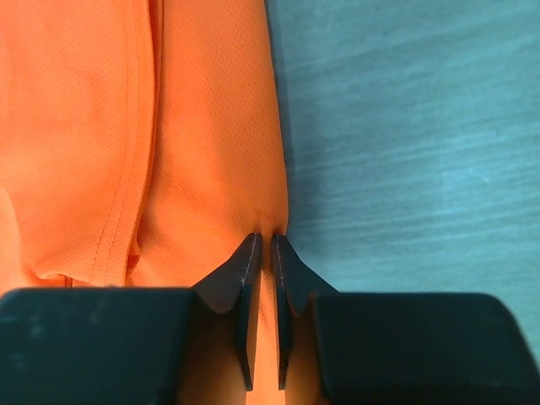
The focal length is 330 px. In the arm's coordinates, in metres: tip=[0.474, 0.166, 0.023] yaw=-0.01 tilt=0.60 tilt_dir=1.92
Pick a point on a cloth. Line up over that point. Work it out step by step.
Cloth: at (202, 143)
Going straight down, the gripper lands at: (265, 241)
Gap right in the picture ≈ -0.024 m
Gap up in the picture ≈ 0.044 m
Picture right, in the arm's axes = (cos(yaw), sin(yaw)) = (cos(-0.01), sin(-0.01)) = (1.000, -0.010)
Picture up, in the arm's axes = (-sin(yaw), cos(yaw)) = (0.010, 1.000)
Move = gap right * picture right + gap up * picture up = -0.024 * (1.000, -0.010) + 0.044 * (0.010, 1.000) = (-0.024, 0.044) m
Target = tip + move = (0.474, 0.166) + (-0.024, 0.044) = (0.450, 0.210) m
Length of the move = sqrt((-0.024)^2 + 0.044^2) = 0.050 m
Already lined up (within 0.02 m)? 0.050 >= 0.02, so no
